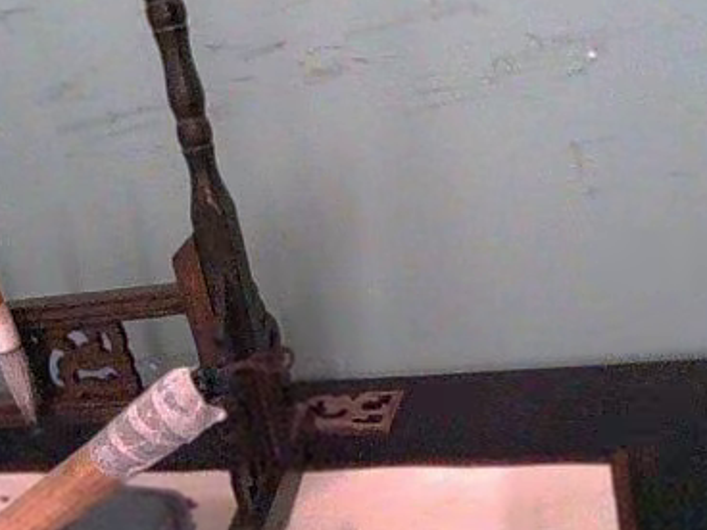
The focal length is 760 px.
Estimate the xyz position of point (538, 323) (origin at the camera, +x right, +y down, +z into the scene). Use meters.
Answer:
(0.097, 0.031, 0.394)

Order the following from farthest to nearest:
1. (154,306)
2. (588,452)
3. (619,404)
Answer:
(619,404)
(588,452)
(154,306)

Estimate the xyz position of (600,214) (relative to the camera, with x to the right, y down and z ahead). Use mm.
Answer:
(118, -24, 366)

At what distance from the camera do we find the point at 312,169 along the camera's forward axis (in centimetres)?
38.8

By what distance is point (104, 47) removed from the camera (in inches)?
15.24

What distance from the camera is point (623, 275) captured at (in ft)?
1.230

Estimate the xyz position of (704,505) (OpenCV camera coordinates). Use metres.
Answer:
(0.133, 0.092, 0.281)

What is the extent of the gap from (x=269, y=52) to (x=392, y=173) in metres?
0.083

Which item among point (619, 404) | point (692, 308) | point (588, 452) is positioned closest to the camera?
point (588, 452)

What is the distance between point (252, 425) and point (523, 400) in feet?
0.472

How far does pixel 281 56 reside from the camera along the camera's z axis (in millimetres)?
370

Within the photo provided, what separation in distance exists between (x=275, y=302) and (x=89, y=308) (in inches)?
5.23

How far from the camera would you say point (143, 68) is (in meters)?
0.386

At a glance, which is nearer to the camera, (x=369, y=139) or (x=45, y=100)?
(x=369, y=139)

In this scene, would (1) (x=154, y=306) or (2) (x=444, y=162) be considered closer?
(1) (x=154, y=306)

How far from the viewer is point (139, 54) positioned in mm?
384

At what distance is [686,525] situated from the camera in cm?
27.3

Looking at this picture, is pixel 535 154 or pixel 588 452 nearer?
pixel 588 452

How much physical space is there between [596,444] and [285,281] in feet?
0.601

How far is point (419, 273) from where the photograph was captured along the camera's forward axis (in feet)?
1.304

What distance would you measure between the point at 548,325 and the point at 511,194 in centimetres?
7.3

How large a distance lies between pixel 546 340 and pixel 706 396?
3.26 inches

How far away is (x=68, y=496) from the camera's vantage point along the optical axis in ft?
0.573
